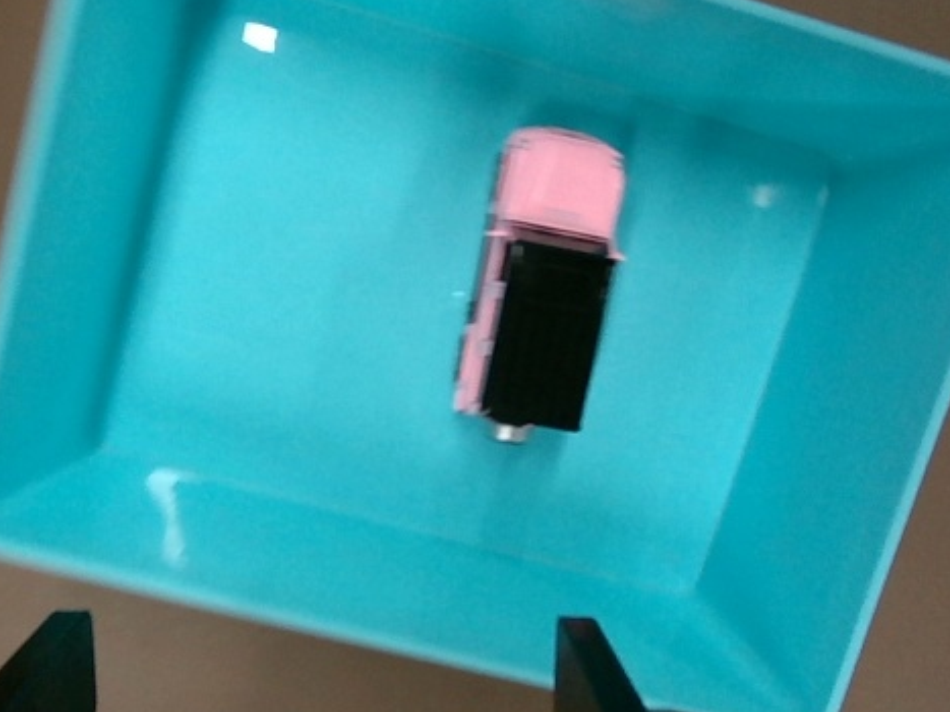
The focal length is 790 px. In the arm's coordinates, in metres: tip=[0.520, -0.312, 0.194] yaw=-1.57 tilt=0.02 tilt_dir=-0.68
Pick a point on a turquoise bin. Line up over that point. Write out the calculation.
Turquoise bin: at (35, 283)
Where the gripper would land: (352, 435)
Offset right in the image ≈ -0.106 m
Offset up in the image ≈ 0.072 m
Image right, in the arm's axes = (cos(yaw), sin(yaw)) = (cos(-1.57), sin(-1.57)) = (0.001, -1.000)
Image up, in the arm's axes = (-sin(yaw), cos(yaw)) = (1.000, 0.001)
Move = offset right * image right + offset up * image up = -0.106 * (0.001, -1.000) + 0.072 * (1.000, 0.001) = (0.072, 0.106) m
Goal = tip + move = (0.520, -0.312) + (0.072, 0.106) = (0.592, -0.206) m
Length of the move = sqrt(0.072^2 + 0.106^2) = 0.128 m
Already lined up (within 0.02 m)? 0.128 >= 0.02, so no
